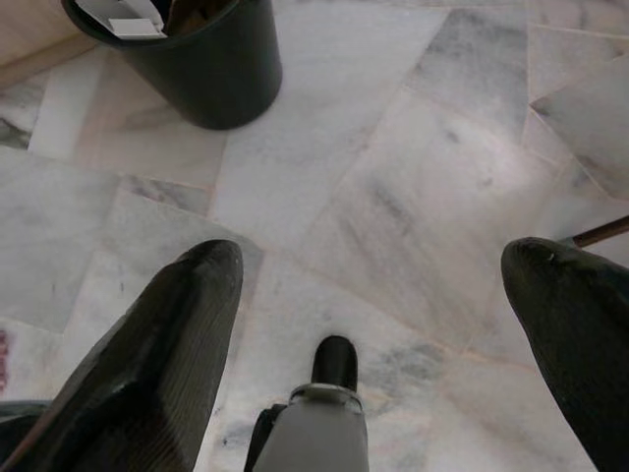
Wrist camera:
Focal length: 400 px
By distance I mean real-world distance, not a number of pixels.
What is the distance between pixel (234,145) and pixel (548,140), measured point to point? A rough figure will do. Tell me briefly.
Around 562 mm.
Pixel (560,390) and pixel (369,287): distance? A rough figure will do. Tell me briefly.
roughly 596 mm
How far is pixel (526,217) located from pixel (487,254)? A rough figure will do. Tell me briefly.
About 92 mm, straight-line.
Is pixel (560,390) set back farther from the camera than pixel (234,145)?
no
